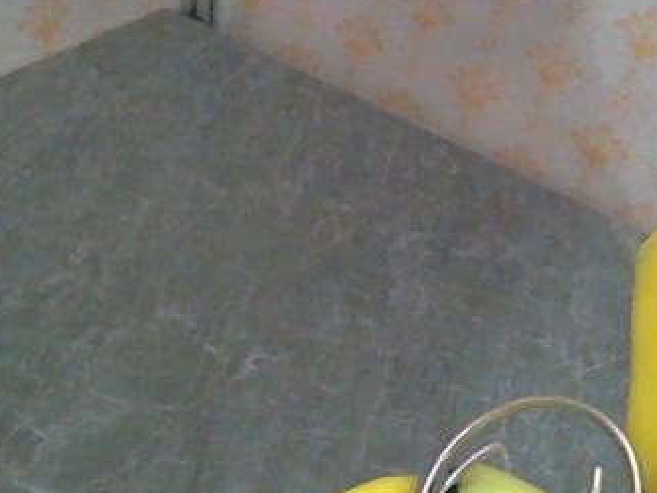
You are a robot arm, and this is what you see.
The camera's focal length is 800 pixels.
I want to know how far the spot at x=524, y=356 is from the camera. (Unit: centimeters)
About 58.9 cm from the camera.

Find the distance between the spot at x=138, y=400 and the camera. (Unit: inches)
20.2 in, roughly.

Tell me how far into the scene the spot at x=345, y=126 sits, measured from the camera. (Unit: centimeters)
It's about 78.3 cm away.

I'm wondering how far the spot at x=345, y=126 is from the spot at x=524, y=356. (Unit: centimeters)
Straight line: 30.7 cm.

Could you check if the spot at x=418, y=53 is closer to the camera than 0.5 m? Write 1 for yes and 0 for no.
0

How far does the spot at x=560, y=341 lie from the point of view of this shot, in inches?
Somewhere near 23.8 in.

